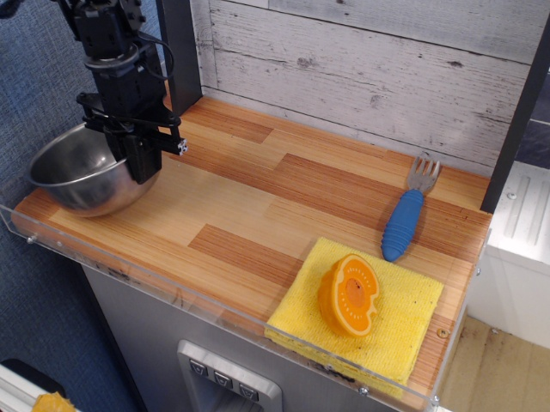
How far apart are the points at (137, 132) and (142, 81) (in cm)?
4.0
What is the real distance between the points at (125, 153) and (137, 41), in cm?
9.1
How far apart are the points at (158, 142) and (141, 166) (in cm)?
2.9
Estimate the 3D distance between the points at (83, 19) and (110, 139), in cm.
10.0
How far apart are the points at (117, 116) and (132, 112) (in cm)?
1.3
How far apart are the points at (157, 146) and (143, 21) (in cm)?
9.5
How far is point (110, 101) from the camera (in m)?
0.40
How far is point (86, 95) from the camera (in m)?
0.43
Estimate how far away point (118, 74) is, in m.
0.38
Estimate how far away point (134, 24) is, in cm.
37.2
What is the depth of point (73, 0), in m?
0.37
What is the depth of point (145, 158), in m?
0.42
